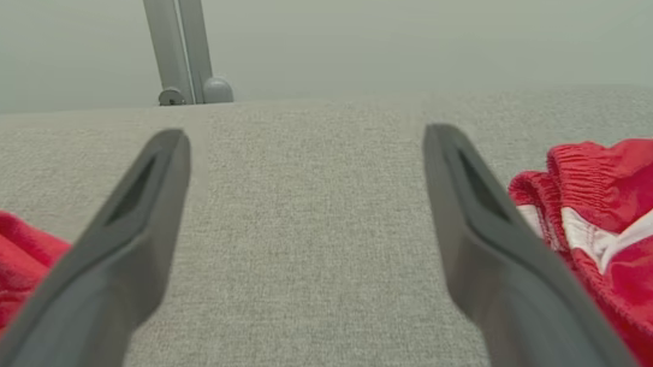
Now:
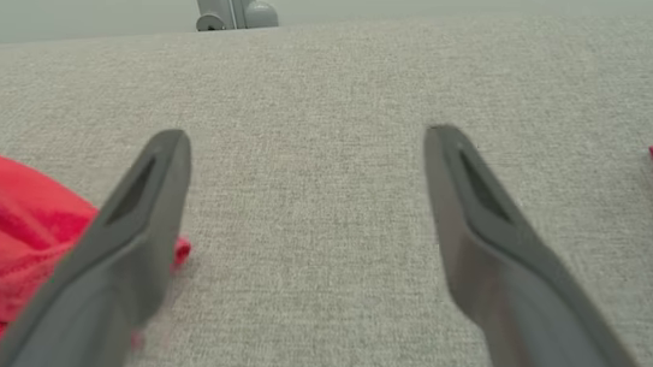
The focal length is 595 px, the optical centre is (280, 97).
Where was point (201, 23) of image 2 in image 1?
[163, 97]
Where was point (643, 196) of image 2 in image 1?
hidden
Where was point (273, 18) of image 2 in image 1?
[228, 92]
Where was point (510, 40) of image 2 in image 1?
[413, 115]
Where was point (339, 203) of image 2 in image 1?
[273, 239]
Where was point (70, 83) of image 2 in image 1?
[55, 149]
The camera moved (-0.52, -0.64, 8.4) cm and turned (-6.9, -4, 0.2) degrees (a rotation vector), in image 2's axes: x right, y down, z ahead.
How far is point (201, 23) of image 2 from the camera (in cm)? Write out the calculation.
Same point in image 1: (163, 97)
Lens distortion: small
Without the rotation = (163, 97) rotated by (6.9, 4, -0.2) degrees = (205, 26)
Shift in x = 205 - 201 = 4 px, too small to triangulate
Estimated depth ~ 73.8 cm
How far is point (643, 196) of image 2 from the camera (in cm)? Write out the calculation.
Same point in image 1: hidden, so can't triangulate
Estimated depth ~ 23.1 cm
